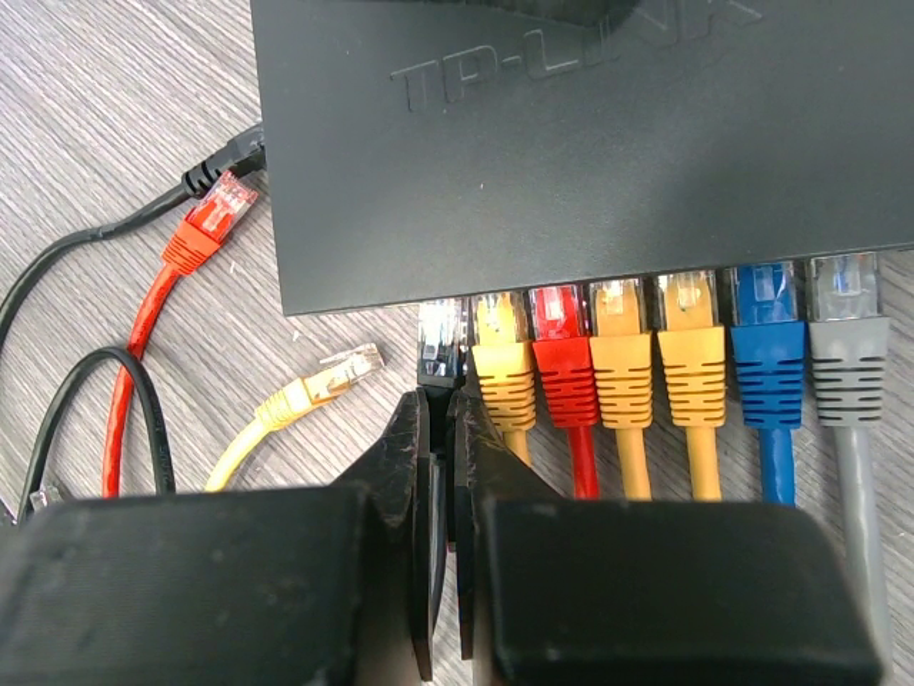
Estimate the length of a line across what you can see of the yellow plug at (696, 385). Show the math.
Physical span ≈ 1.2 cm
Edge pixels: (667, 386), (724, 385)
Span in pixels = √((724 - 667)² + (386 - 385)²) = 57 px
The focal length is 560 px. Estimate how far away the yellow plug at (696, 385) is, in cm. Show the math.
Depth = focal length · physical span / span in pixels = 560 · 1.2 / 57 = 11.8 cm
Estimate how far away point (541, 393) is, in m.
0.149
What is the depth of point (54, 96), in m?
0.219
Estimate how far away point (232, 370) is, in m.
0.193
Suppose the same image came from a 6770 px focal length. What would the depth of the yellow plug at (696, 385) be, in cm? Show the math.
Depth = focal length · physical span / span in pixels = 6770 · 1.2 / 57 = 142.5 cm
